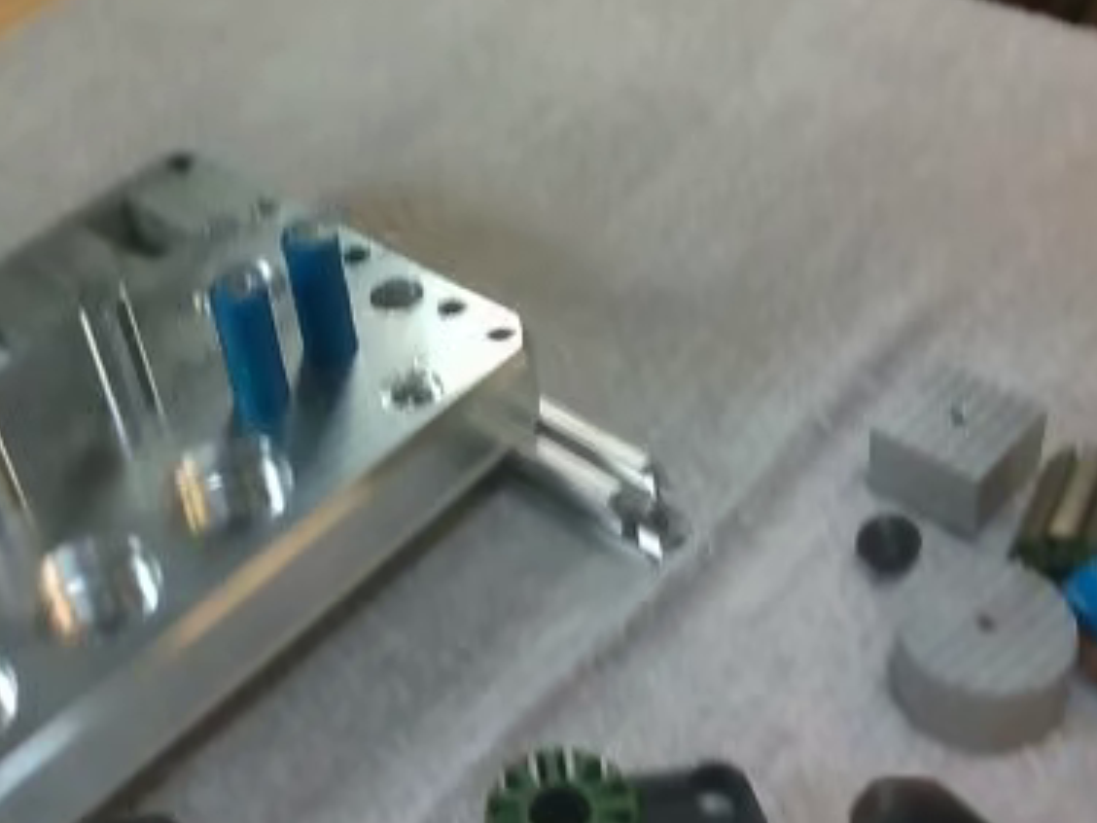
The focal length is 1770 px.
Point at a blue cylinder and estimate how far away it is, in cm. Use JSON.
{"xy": [313, 249], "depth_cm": 53.1}
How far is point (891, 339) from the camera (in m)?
0.618
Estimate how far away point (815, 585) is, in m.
0.541
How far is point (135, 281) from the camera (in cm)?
59.8
